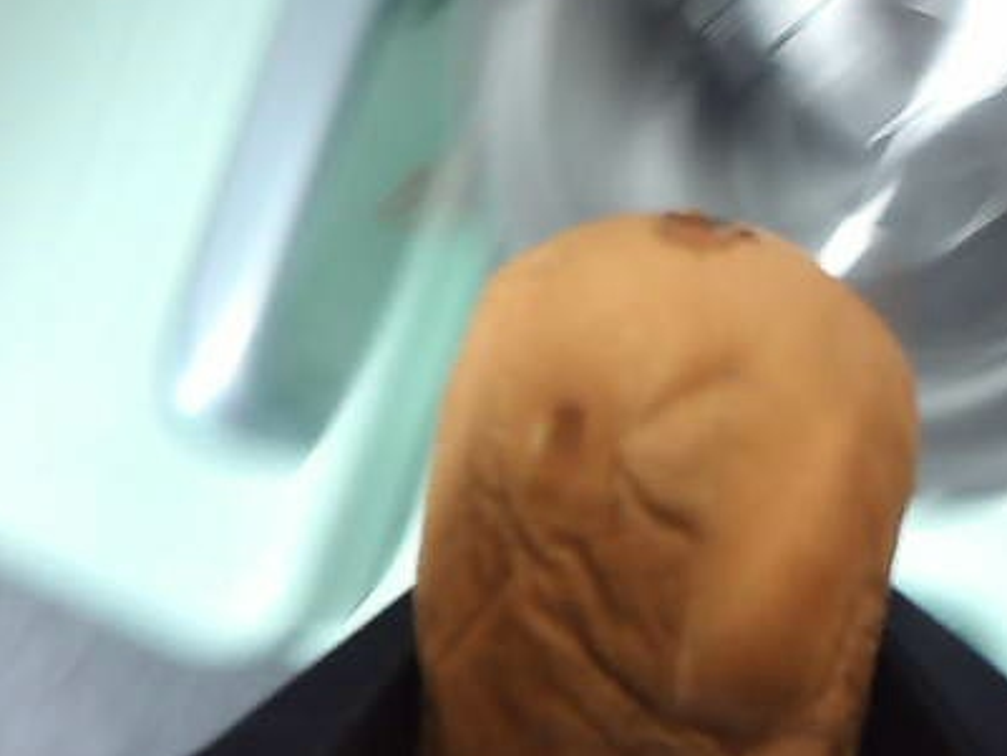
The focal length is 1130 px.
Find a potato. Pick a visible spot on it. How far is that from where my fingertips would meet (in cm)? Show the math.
Where the fingertips would meet: pixel (648, 612), depth ~ 12.3 cm
Potato: pixel (668, 573), depth ~ 8.5 cm
Ahead = object depth - fingertip depth = 8.5 - 12.3 = -3.8 cm
Right of the fingertips ~ 0.1 cm
Down from the fingertips ~ -1.2 cm
Straight-line distance = sqrt(ahead**2 + right**2 + down**2) = sqrt((-3.8)**2 + 0.1**2 + (-1.2)**2) = 4.0 cm
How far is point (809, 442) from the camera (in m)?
0.088
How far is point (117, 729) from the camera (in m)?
0.373
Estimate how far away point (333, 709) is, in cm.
9.2
